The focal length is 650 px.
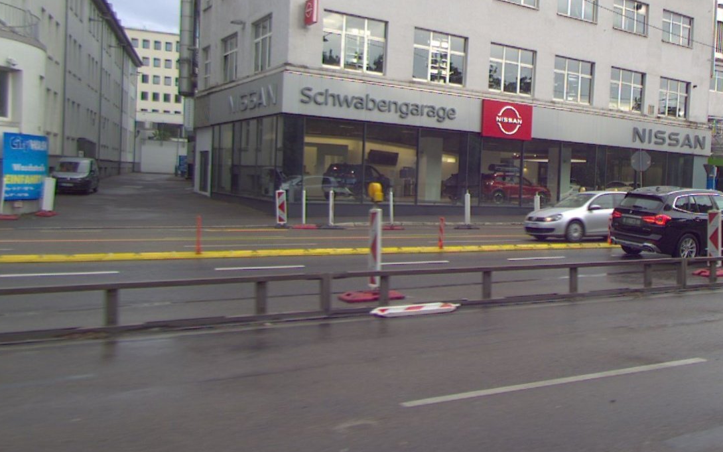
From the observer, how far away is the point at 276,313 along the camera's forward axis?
7.82 metres

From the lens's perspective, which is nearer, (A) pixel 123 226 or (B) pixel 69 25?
(A) pixel 123 226

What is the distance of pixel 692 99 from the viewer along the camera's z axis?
123 feet

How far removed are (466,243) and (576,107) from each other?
844 inches

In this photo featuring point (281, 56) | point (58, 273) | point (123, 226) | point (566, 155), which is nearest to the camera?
point (58, 273)

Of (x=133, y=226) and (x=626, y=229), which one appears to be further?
(x=133, y=226)

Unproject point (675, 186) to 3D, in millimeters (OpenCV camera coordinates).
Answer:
(7191, -848, 14035)

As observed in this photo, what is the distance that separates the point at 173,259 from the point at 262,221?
1239cm

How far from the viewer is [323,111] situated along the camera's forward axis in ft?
88.2

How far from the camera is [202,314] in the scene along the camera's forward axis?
27.9 feet

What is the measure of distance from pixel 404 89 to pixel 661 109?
18087 millimetres

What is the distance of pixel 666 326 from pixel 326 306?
404cm

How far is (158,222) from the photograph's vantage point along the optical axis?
78.4 ft

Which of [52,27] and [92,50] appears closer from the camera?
[52,27]

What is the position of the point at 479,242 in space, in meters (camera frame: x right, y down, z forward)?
(3.01, 0.42, 16.41)

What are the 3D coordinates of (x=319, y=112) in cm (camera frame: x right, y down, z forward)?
(-161, -439, 2683)

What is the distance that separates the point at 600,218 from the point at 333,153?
2209 cm

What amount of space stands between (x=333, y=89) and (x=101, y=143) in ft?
126

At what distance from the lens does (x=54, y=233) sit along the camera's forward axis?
18701 millimetres

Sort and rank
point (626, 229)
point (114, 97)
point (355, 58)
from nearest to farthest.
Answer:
point (626, 229)
point (355, 58)
point (114, 97)

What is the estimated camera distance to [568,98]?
109 ft

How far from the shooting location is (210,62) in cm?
3618

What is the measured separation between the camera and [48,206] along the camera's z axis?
82.3ft
